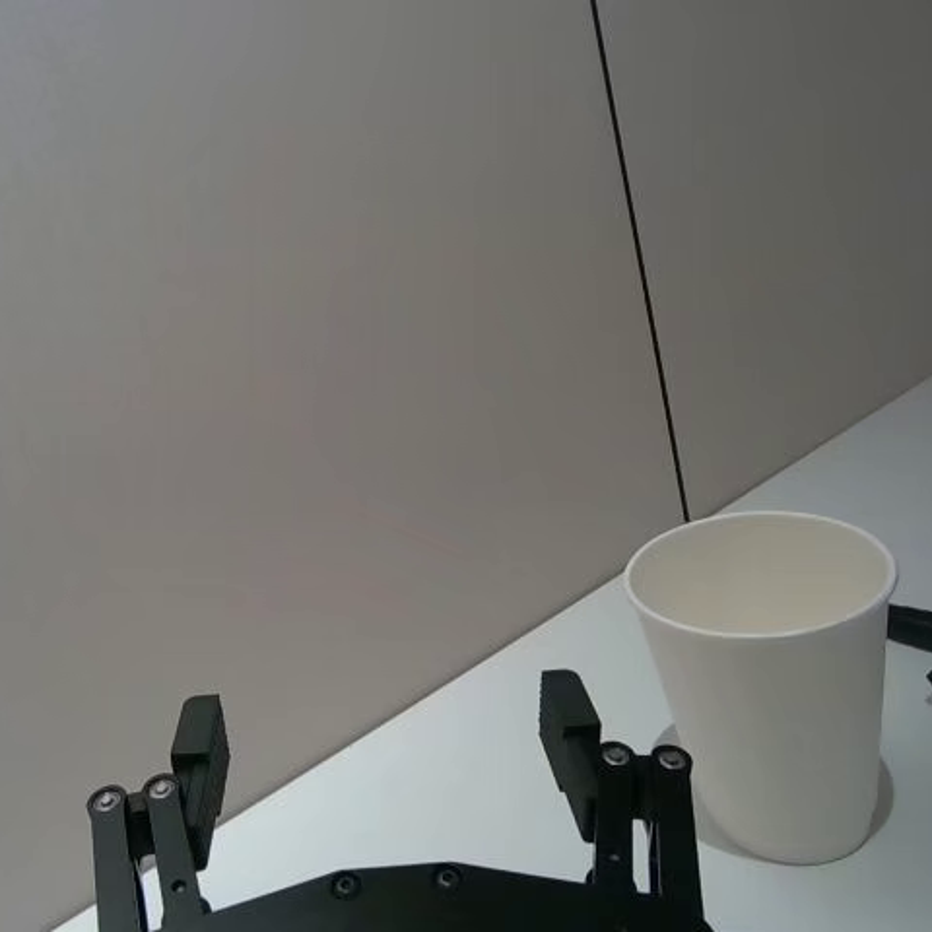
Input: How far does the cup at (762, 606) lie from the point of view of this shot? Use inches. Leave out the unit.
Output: 12.3
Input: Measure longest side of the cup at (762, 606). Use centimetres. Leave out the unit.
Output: 12.6
